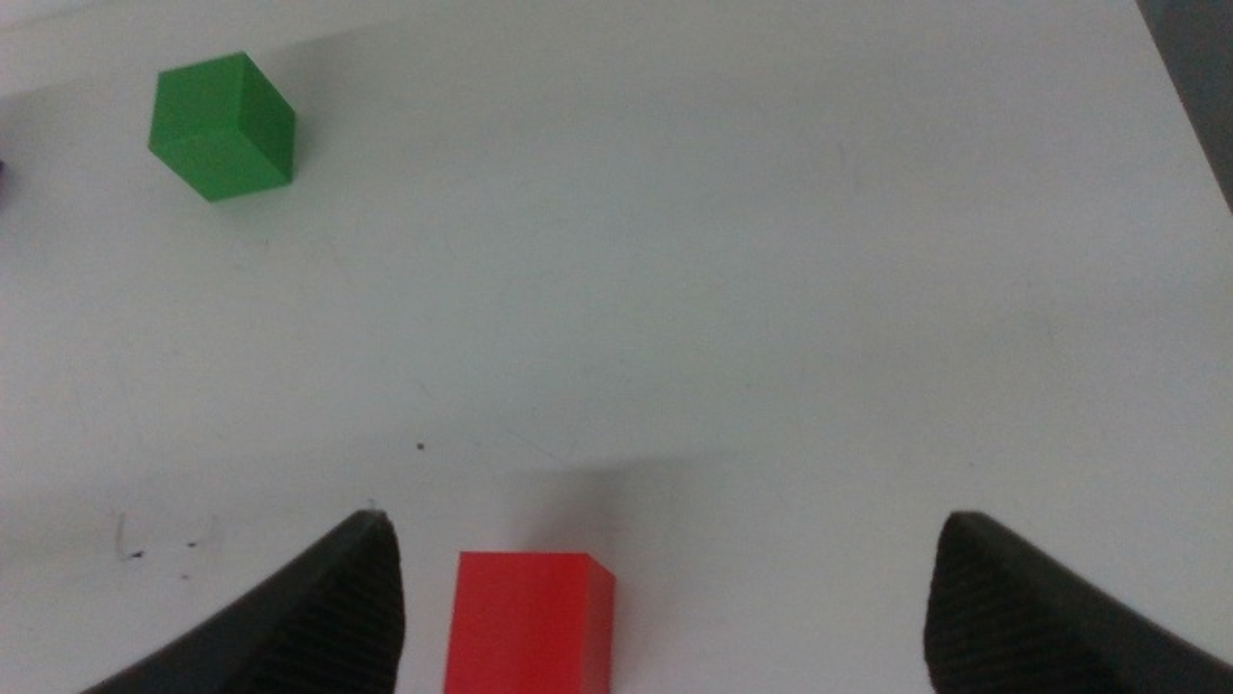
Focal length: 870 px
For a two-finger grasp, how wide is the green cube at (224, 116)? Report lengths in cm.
7.7 cm

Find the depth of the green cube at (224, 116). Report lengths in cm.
43.6 cm

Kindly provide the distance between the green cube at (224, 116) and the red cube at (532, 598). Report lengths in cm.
29.3 cm

